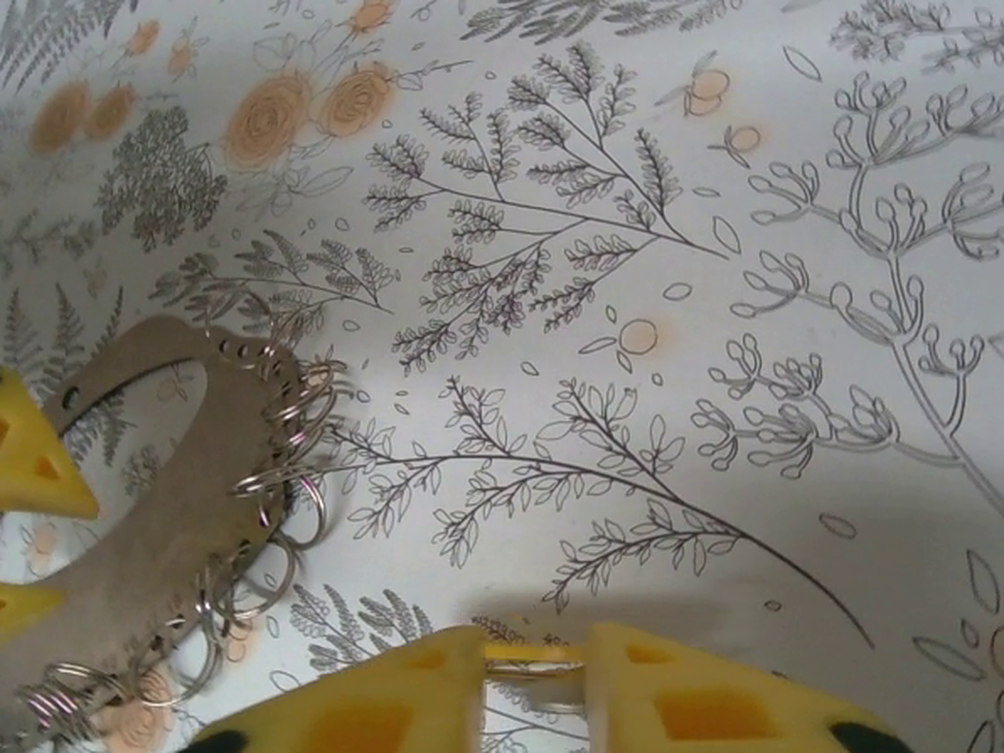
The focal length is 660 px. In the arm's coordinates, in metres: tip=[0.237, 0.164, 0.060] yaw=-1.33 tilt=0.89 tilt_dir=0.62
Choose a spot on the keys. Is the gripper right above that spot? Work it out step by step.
Keys: pixel (529, 664)
Going straight down, the gripper lands at: (631, 652)
Error right in the picture: about -0.023 m
Error up in the picture: about -0.002 m
Picture right, in the arm's axes = (cos(yaw), sin(yaw)) = (cos(-1.33), sin(-1.33)) = (0.238, -0.971)
Picture up, in the arm's axes = (-sin(yaw), cos(yaw)) = (0.971, 0.238)
Move = error right * picture right + error up * picture up = -0.023 * (0.238, -0.971) + (-0.002) * (0.971, 0.238) = (-0.007, 0.022) m
Target = tip + move = (0.237, 0.164) + (-0.007, 0.022) = (0.230, 0.186) m
Length of the move = sqrt((-0.007)^2 + 0.022^2) = 0.023 m
Lined up (within 0.02 m)? 0.023 >= 0.02, so no
